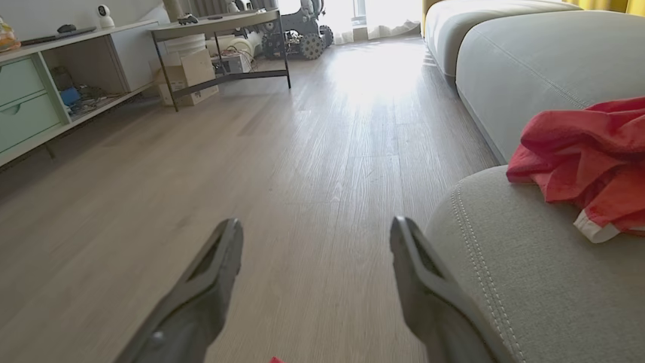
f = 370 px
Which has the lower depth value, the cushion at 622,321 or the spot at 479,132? Of the cushion at 622,321 and the spot at 479,132, the lower depth value goes to the cushion at 622,321.
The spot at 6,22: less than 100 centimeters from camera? no
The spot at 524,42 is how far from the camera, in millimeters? In camera coordinates, the spot at 524,42 has a depth of 1042 millimeters.
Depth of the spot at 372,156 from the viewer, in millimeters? Measured from the camera, the spot at 372,156 is 1374 millimeters away.
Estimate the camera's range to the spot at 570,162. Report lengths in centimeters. Looking through the camera, the spot at 570,162 is about 33.3 centimeters away.
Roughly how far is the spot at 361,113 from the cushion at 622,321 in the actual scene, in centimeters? Taking depth into account, the spot at 361,113 and the cushion at 622,321 are 161.9 centimeters apart.
